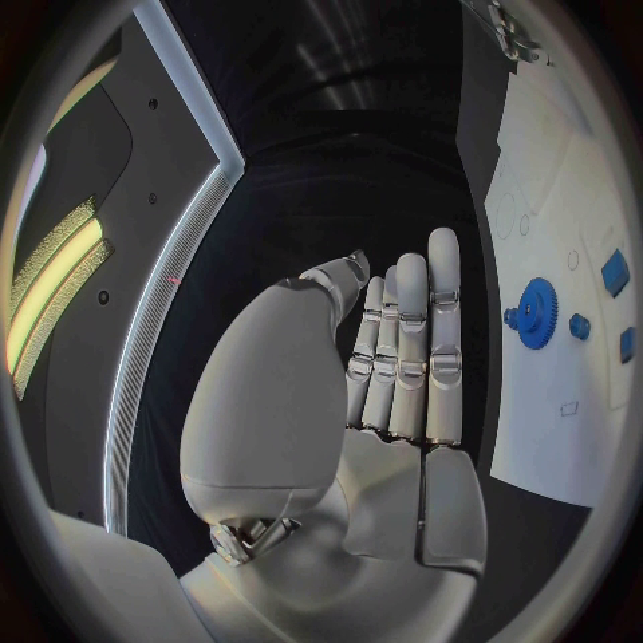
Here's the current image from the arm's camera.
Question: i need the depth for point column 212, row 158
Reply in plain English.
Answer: From where the picture was taken, point column 212, row 158 is about 1209 mm away.

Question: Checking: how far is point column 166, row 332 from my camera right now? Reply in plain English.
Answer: From the viewpoint of this photo, point column 166, row 332 is 1032 mm away.

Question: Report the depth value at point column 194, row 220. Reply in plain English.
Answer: Point column 194, row 220 is at a depth of 1184 mm.

